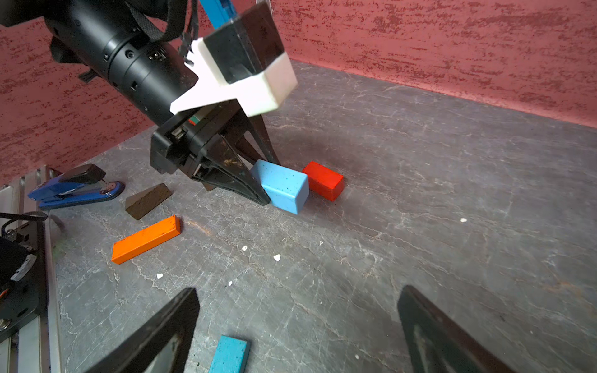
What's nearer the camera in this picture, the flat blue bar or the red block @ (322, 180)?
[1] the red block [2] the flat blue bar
2
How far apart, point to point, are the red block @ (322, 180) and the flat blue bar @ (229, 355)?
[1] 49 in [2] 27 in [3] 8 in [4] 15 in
3
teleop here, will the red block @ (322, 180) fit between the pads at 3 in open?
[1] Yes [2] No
1
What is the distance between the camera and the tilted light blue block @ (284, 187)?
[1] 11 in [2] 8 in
2
